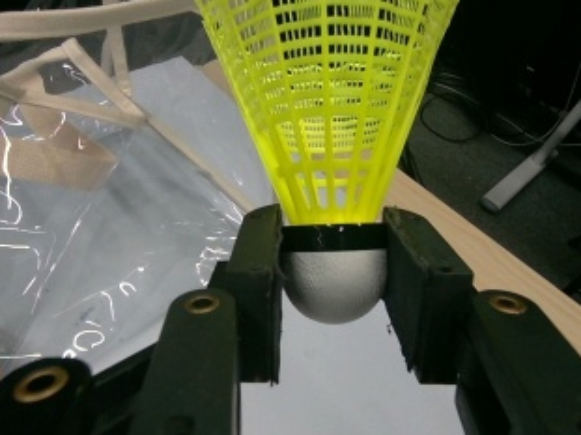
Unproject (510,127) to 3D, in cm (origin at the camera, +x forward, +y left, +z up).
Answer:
(163.6, -90.3, 36.7)

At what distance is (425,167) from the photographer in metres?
1.428

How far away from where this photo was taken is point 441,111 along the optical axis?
165.2 centimetres

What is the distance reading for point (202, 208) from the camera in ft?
1.200

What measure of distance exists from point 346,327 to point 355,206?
0.238 metres

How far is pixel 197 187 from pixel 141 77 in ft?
0.614

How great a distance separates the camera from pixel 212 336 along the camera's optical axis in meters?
0.062

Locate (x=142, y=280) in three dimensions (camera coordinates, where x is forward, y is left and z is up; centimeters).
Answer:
(31.3, 11.3, -4.9)

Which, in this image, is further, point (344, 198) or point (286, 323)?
point (286, 323)

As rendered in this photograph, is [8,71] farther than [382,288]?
Yes

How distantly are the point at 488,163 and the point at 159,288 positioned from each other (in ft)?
4.806

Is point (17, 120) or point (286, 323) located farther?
point (286, 323)

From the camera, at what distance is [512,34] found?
139.9cm

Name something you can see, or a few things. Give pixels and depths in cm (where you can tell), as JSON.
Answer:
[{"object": "mesh skirt", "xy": [329, 96]}, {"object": "cork", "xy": [335, 280], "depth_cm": 9.1}]

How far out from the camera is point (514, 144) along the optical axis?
61.52 inches

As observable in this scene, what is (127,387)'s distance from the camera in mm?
66

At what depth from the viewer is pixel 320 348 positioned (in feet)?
0.984

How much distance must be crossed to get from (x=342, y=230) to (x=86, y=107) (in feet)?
0.818
